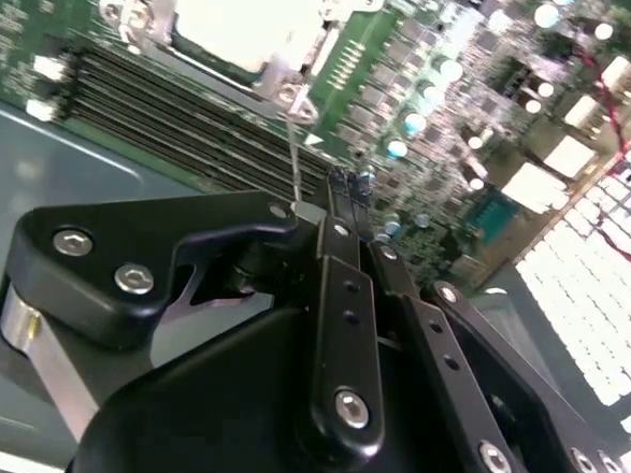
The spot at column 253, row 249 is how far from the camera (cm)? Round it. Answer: Roughly 10cm.
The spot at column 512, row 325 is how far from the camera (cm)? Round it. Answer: Roughly 18cm.
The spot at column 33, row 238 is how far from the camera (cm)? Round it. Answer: Roughly 7cm.
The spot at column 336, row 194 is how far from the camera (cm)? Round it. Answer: Roughly 14cm.
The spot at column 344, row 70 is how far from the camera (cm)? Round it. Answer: Roughly 19cm.
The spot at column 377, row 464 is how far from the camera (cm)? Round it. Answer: Roughly 6cm.
